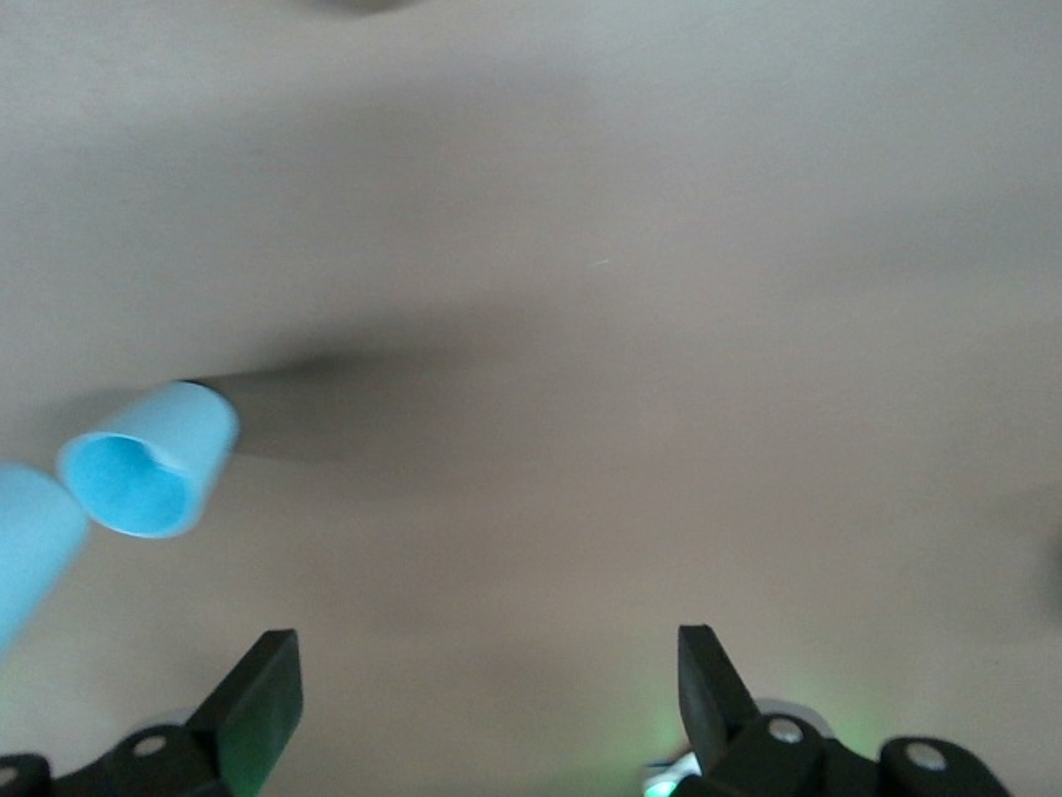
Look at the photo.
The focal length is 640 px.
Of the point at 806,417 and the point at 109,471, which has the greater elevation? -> The point at 109,471 is higher.
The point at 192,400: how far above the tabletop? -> It's 1.9 cm up.
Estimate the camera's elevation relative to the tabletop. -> The camera is at 37.8 cm.
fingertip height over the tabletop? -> I'd estimate 26.7 cm.
